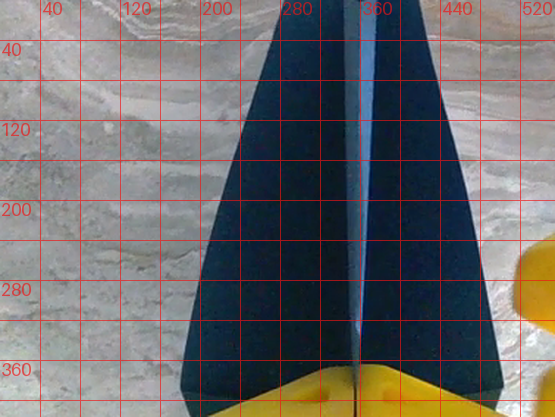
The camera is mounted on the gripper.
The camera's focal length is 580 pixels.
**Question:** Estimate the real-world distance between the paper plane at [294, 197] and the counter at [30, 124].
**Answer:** 68 mm

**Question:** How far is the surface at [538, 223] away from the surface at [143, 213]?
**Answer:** 129 mm

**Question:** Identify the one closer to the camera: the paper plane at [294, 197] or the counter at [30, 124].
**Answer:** The paper plane

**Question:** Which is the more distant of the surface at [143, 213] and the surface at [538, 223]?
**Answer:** The surface at [538, 223]

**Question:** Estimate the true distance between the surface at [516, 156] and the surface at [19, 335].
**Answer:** 151 mm

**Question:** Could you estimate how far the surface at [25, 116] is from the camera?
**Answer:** 135 mm

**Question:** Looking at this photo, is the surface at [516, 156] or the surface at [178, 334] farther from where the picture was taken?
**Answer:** The surface at [516, 156]

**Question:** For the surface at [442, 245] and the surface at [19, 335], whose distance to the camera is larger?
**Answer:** The surface at [19, 335]

